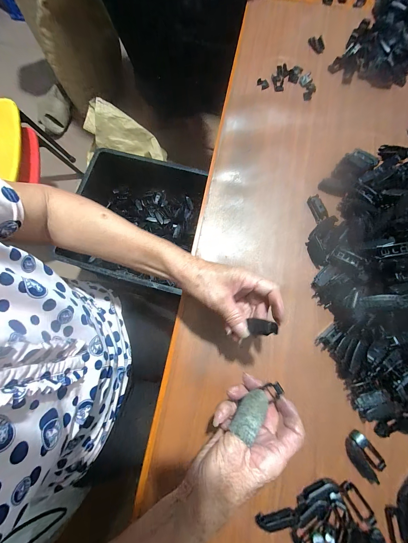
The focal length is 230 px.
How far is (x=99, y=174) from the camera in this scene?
83.4cm

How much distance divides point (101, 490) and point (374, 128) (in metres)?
1.042

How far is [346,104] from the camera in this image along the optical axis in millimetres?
463

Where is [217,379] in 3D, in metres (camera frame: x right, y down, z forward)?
(0.020, 0.162, 0.338)

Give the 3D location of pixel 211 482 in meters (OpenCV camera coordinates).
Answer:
(0.006, 0.181, 0.195)

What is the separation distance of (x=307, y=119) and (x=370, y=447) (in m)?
0.565

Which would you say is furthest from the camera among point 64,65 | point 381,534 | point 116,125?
point 64,65

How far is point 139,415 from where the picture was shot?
2.175ft

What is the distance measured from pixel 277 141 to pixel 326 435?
500mm

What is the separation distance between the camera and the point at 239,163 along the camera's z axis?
0.428 metres

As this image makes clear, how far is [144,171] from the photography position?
2.753 feet

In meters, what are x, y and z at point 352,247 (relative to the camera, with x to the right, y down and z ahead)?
(0.231, -0.038, 0.352)

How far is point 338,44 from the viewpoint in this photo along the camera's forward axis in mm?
506

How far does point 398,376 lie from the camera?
31.3 centimetres

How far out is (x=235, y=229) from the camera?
399mm

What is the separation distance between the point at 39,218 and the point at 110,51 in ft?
3.796

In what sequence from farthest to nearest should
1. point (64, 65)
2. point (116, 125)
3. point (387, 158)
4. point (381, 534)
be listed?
1. point (64, 65)
2. point (116, 125)
3. point (387, 158)
4. point (381, 534)

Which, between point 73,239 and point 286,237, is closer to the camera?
point 73,239

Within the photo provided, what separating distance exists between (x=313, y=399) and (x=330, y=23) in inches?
31.58

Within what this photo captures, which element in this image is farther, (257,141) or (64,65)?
(64,65)

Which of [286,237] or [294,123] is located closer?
[286,237]

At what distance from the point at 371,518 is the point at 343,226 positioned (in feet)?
1.338

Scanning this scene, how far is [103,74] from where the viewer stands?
109.0 centimetres
